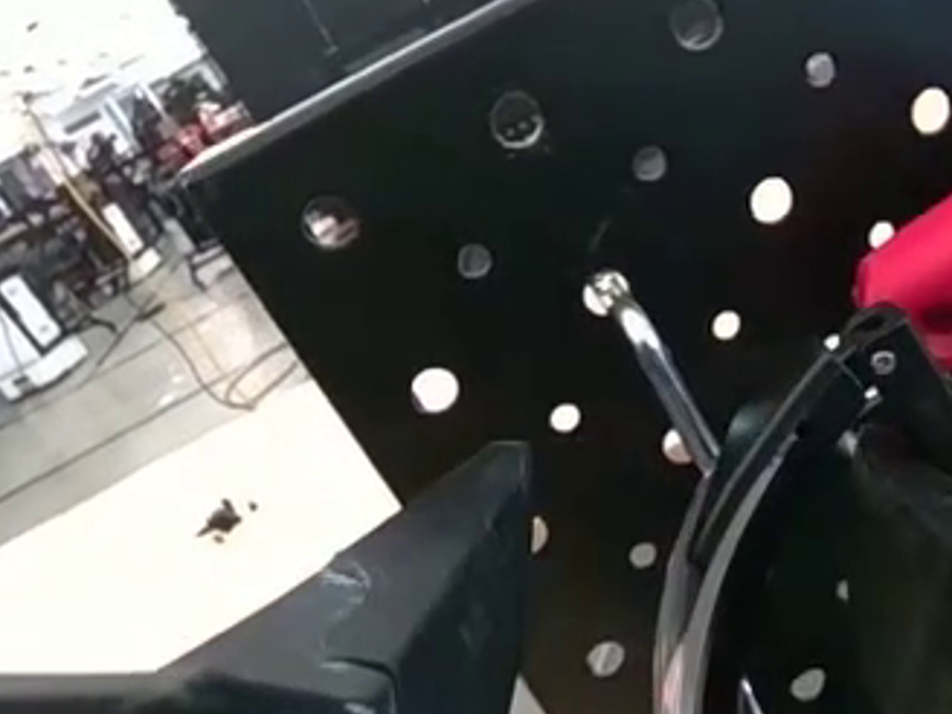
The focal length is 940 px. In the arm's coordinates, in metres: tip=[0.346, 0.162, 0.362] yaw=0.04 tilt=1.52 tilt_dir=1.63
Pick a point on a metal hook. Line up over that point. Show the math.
Metal hook: pixel (660, 364)
Going straight down, the gripper lands at: (712, 530)
Error right in the picture ≈ 0.000 m
Error up in the picture ≈ 0.024 m
Picture right, in the arm's axes = (cos(yaw), sin(yaw)) = (cos(0.04), sin(0.04)) = (0.999, 0.040)
Picture up, in the arm's axes = (-sin(yaw), cos(yaw)) = (-0.040, 0.999)
Move = error right × picture right + error up × picture up = 0.000 × (0.999, 0.040) + 0.024 × (-0.040, 0.999) = (-0.001, 0.024) m
Goal = tip + move = (0.346, 0.162) + (-0.001, 0.024) = (0.345, 0.186) m
Distance to move = √((-0.001)² + 0.024²) = 0.024 m
Lined up already (within 0.02 m)? 0.024 ≥ 0.02, so no
